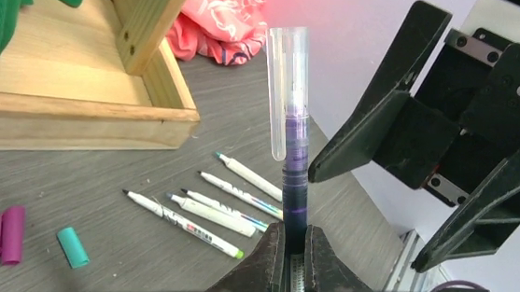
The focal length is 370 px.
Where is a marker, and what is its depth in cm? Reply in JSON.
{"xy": [148, 204], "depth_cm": 34.3}
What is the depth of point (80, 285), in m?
0.28
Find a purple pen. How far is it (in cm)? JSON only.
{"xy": [288, 42], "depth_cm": 11.5}
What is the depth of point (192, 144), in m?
0.43
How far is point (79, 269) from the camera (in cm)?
28.1
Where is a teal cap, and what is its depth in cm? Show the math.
Location: (69, 242)
Endpoints: (63, 230), (81, 266)
Span in pixels = √((81 − 63)² + (266 − 230)²) = 40 px
Actual span ≈ 3.1 cm
Distance = focal length × actual span / span in pixels = 370 × 3.1 / 40 = 28.7 cm
